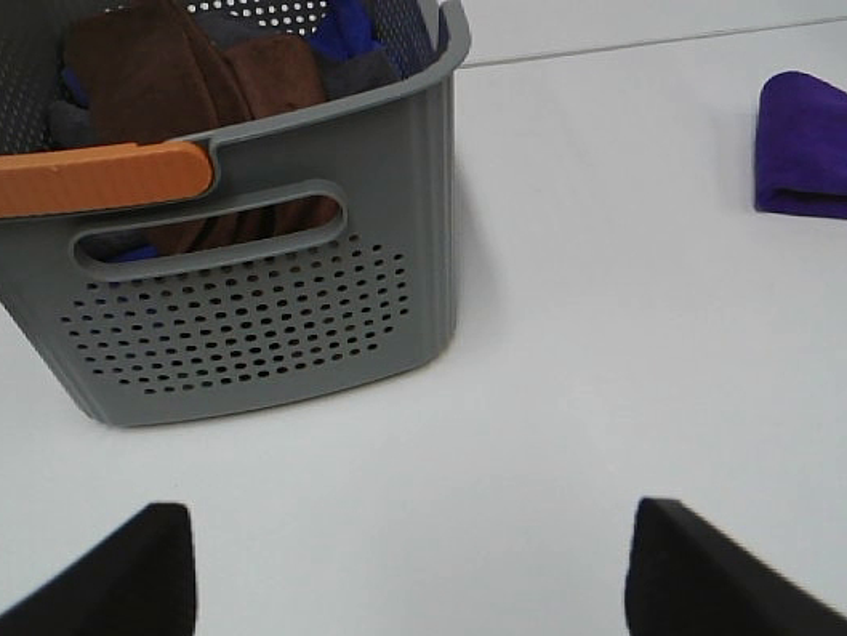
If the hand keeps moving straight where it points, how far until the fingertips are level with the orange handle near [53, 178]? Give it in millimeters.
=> roughly 228 mm
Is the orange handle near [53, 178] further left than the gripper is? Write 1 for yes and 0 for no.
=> 1
